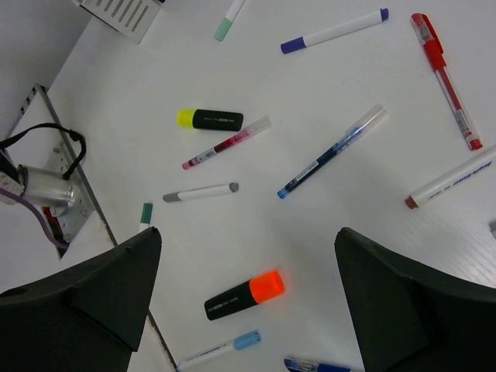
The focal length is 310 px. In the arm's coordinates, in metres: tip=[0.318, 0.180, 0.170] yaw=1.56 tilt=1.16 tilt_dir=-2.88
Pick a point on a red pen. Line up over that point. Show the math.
Red pen: pixel (429, 40)
Spot straight below the gripper: (345, 247)
Error right in the image: about 0.097 m
Error up in the image: about 0.190 m
Image right, in the arm's axes = (cos(yaw), sin(yaw)) = (cos(1.56), sin(1.56)) = (0.011, 1.000)
Image up, in the arm's axes = (-sin(yaw), cos(yaw)) = (-1.000, 0.011)
Move = error right * image right + error up * image up = 0.097 * (0.011, 1.000) + 0.190 * (-1.000, 0.011) = (-0.189, 0.099) m
Target = tip + move = (0.318, 0.180) + (-0.189, 0.099) = (0.129, 0.279) m
Distance to move = sqrt((-0.189)^2 + 0.099^2) = 0.213 m
Lined up to begin with (within 0.02 m)? 0.213 >= 0.02, so no
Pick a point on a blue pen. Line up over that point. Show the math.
Blue pen: pixel (376, 114)
Spot straight below the gripper: (345, 247)
Error right in the image: about 0.042 m
Error up in the image: about 0.131 m
Image right, in the arm's axes = (cos(yaw), sin(yaw)) = (cos(1.56), sin(1.56)) = (0.011, 1.000)
Image up, in the arm's axes = (-sin(yaw), cos(yaw)) = (-1.000, 0.011)
Move = error right * image right + error up * image up = 0.042 * (0.011, 1.000) + 0.131 * (-1.000, 0.011) = (-0.131, 0.043) m
Target = tip + move = (0.318, 0.180) + (-0.131, 0.043) = (0.187, 0.223) m
Distance to move = sqrt((-0.131)^2 + 0.043^2) = 0.138 m
Lined up to begin with (within 0.02 m)? 0.138 >= 0.02, so no
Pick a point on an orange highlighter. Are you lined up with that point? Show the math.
Orange highlighter: pixel (264, 287)
Spot straight below the gripper: (345, 247)
Error right in the image: about -0.085 m
Error up in the image: about -0.040 m
Image right, in the arm's axes = (cos(yaw), sin(yaw)) = (cos(1.56), sin(1.56)) = (0.011, 1.000)
Image up, in the arm's axes = (-sin(yaw), cos(yaw)) = (-1.000, 0.011)
Move = error right * image right + error up * image up = -0.085 * (0.011, 1.000) + (-0.040) * (-1.000, 0.011) = (0.039, -0.085) m
Target = tip + move = (0.318, 0.180) + (0.039, -0.085) = (0.357, 0.095) m
Distance to move = sqrt(0.039^2 + (-0.085)^2) = 0.094 m
Lined up (within 0.02 m)? 0.094 >= 0.02, so no
